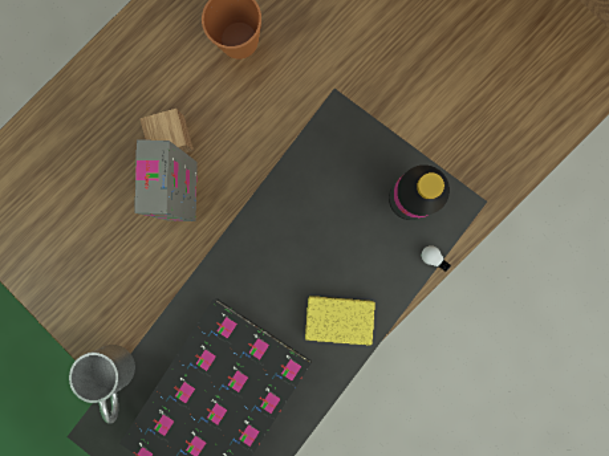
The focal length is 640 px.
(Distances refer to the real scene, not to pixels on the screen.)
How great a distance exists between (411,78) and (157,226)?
1.411ft

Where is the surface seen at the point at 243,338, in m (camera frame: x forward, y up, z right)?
(0.897, -0.155, -0.086)

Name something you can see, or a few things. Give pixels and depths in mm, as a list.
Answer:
- sponge [340, 320]: 895 mm
- bottle [419, 192]: 766 mm
- mug [100, 377]: 923 mm
- cube [167, 129]: 887 mm

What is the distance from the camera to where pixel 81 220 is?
0.938m

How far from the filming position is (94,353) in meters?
0.849

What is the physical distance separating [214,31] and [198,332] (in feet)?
1.398

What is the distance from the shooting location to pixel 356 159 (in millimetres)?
932

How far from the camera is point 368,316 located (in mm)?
895

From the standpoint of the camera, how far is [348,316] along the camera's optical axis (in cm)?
89.5

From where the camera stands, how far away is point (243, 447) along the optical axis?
2.923 ft

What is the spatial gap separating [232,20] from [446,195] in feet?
1.337

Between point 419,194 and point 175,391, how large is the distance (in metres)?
0.436

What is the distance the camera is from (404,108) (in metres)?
0.935

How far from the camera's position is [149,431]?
895 mm

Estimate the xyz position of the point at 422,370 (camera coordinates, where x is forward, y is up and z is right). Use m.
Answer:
(1.788, -0.396, 0.327)
